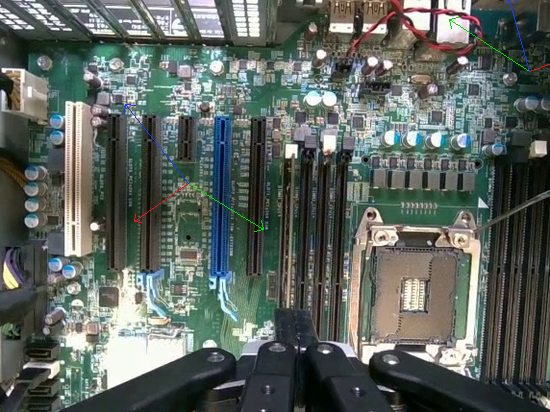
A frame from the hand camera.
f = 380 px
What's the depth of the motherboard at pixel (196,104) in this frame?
21.7 cm
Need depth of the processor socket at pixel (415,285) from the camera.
22.5 cm
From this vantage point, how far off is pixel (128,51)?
21.4 cm
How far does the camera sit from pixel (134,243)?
21.8 cm
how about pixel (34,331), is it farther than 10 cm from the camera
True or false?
True
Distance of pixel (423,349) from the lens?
22.6 cm
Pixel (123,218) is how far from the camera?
21.3 cm
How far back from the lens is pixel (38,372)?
20.8 cm
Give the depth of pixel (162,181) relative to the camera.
21.8 cm
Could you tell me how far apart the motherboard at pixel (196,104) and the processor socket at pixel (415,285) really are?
16.6 cm
